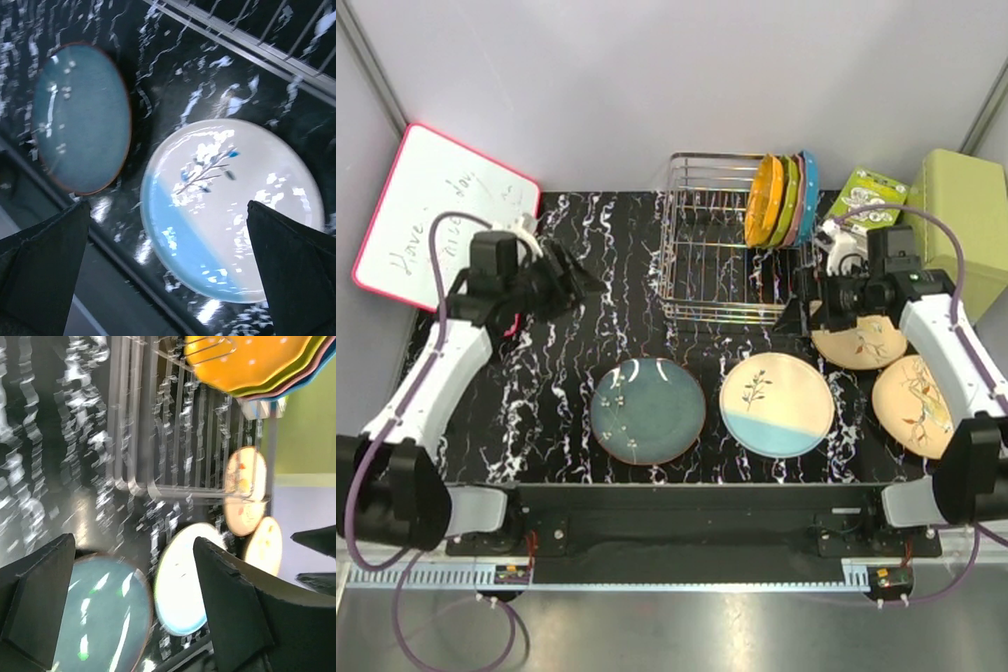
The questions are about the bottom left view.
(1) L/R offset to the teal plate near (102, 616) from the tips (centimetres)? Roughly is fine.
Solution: Around 5 cm left.
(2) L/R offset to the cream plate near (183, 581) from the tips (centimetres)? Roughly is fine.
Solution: Around 8 cm right.
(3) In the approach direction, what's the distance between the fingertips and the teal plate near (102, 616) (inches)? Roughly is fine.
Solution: Around 2 in forward.
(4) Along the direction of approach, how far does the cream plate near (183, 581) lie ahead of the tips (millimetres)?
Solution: About 137 mm along the axis.
